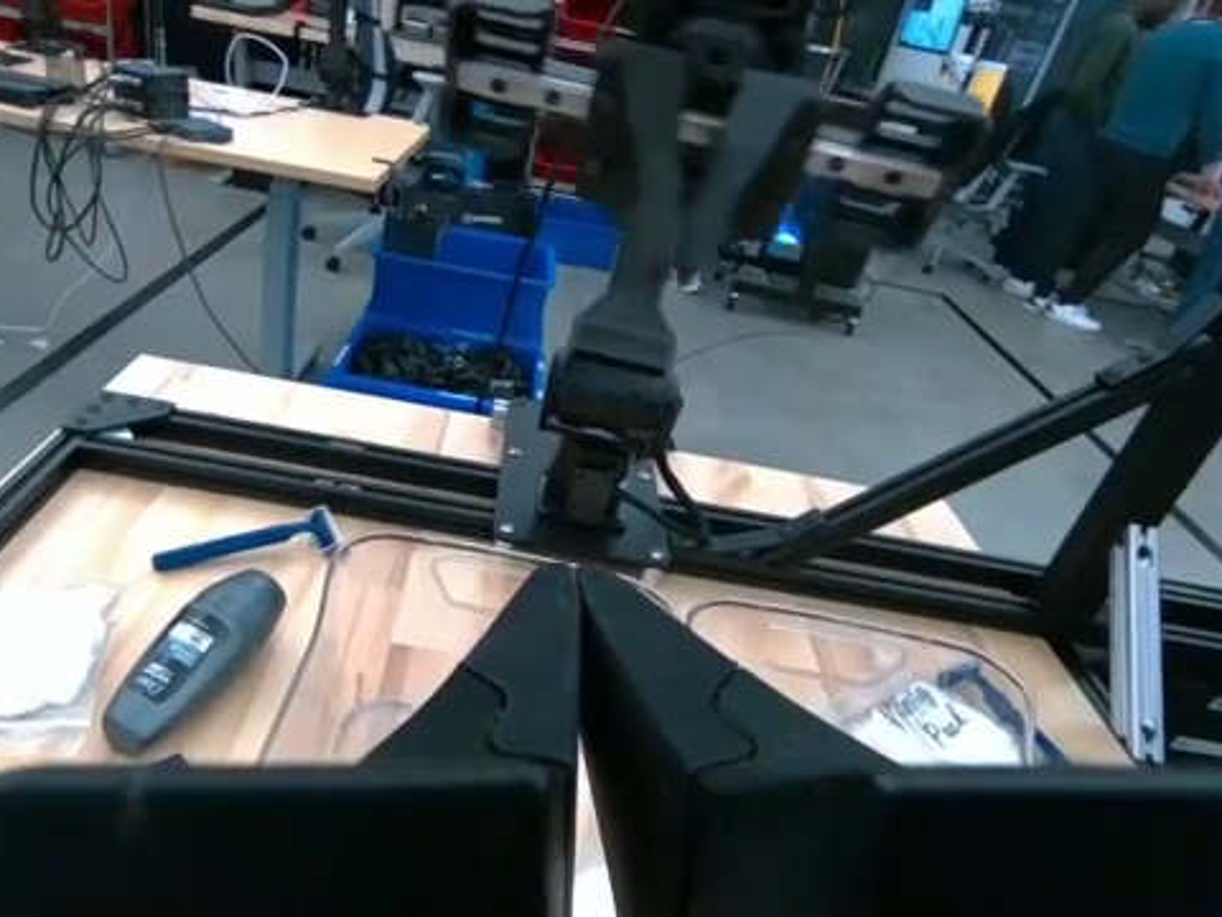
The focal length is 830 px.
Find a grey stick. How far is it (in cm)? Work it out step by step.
Pixel: (197, 655)
Opposite edges: (114, 749), (267, 574)
Span in the image = √((267 - 114)² + (749 - 574)²) = 232 px
True span ≈ 11.6 cm
Depth = focal length × true span / span in the image = 830 × 11.6 / 232 = 41.5 cm
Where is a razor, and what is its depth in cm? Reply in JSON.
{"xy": [248, 538], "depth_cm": 53.6}
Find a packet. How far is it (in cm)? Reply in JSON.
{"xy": [6, 648], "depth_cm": 41.2}
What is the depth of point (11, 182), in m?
3.541
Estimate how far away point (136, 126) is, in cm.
174.9
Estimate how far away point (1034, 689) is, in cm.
56.0
